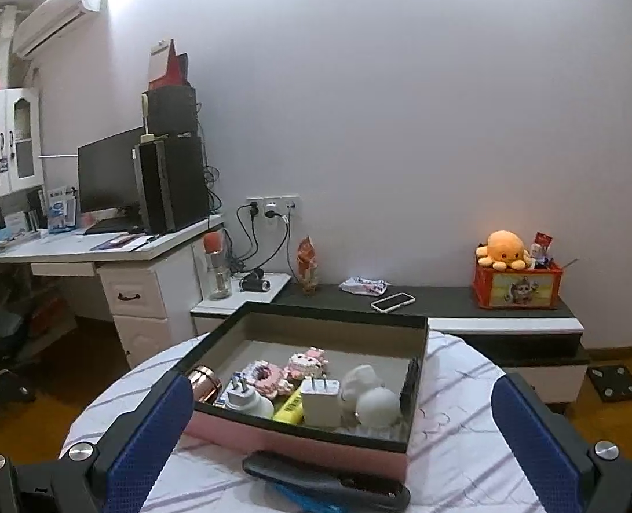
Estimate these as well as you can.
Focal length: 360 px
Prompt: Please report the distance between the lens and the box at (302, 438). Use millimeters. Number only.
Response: 287

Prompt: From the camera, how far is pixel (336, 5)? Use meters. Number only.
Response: 1.190

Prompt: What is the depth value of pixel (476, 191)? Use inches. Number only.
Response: 50.9

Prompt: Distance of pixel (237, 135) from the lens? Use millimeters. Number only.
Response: 1465

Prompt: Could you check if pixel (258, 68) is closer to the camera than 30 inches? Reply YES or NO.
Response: NO

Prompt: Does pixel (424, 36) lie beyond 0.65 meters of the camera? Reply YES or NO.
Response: YES

